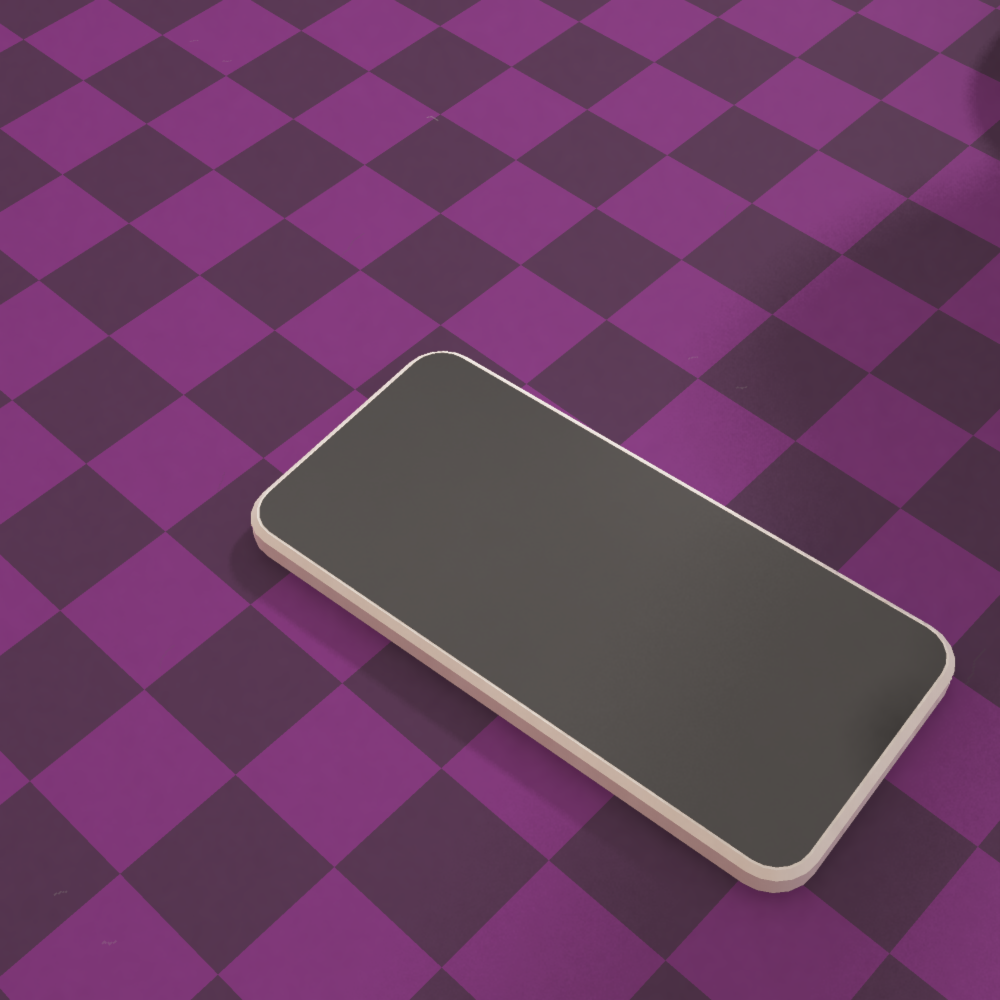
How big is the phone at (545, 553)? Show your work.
Real size: about 14.1 cm
Edges: (348, 418), (878, 783)
Apparent size = sqrt((878 - 348)^2 + (783 - 418)^2) = 644 px
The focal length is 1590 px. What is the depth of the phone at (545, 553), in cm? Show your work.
Depth = focal length * real size / apparent size = 1590 * 14.1 / 644 = 34.8 cm
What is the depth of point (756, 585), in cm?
33.0
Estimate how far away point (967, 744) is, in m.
0.315
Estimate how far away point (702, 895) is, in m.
0.297
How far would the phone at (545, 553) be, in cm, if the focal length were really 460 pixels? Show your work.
Depth = focal length * real size / apparent size = 460 * 14.1 / 644 = 10.1 cm
